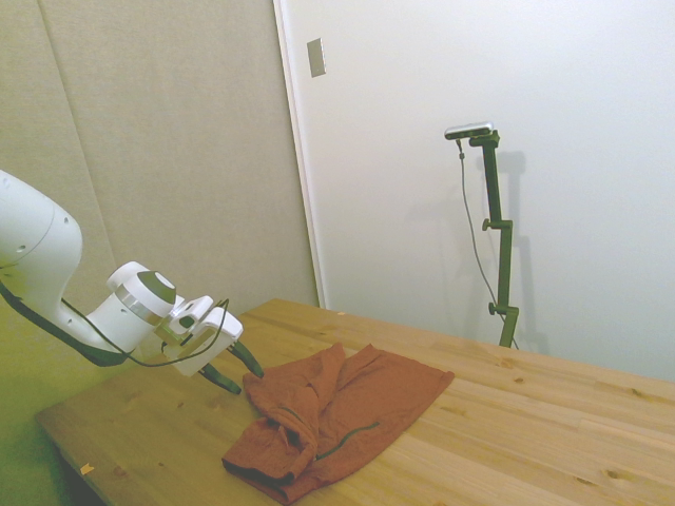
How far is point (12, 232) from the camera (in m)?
0.480
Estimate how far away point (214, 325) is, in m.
0.798
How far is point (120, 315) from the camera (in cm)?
70.0
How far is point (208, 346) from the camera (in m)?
0.838
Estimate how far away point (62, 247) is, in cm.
53.8
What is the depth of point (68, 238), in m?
0.544
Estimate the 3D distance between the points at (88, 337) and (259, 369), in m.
0.329
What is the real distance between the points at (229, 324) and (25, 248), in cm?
38.1
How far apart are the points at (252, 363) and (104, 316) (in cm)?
29.4
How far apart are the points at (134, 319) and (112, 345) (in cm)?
5.3
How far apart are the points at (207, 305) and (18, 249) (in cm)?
36.1
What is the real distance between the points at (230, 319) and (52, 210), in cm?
37.6
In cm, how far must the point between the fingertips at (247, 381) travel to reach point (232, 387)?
4.1
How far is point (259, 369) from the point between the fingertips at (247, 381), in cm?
4.8
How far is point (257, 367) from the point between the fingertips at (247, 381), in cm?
5.1
